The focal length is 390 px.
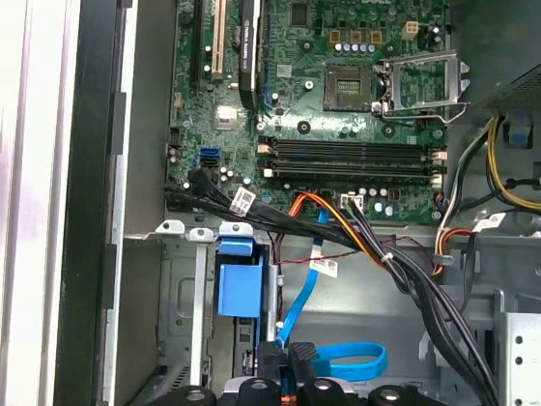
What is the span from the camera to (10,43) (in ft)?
1.22

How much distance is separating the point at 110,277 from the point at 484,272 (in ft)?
0.81

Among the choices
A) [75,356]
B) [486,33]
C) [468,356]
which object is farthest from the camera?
[486,33]

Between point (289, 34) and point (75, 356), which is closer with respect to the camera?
point (75, 356)

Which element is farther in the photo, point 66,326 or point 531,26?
point 531,26

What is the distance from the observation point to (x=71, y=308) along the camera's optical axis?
0.582 ft

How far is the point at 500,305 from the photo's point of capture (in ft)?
0.81

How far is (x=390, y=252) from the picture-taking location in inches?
11.07

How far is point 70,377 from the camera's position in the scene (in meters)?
0.17

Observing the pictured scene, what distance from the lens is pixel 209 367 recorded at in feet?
0.65

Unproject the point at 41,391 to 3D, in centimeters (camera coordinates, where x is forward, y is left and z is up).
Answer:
(34.6, 21.6, -17.8)

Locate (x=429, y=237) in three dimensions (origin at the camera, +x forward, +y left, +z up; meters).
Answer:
(0.344, -0.142, -0.031)

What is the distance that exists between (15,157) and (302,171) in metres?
0.28

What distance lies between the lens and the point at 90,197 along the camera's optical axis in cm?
18.1

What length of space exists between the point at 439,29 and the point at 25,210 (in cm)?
41.9

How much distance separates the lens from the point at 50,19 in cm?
37.4

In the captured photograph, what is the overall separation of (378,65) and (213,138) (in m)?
0.16
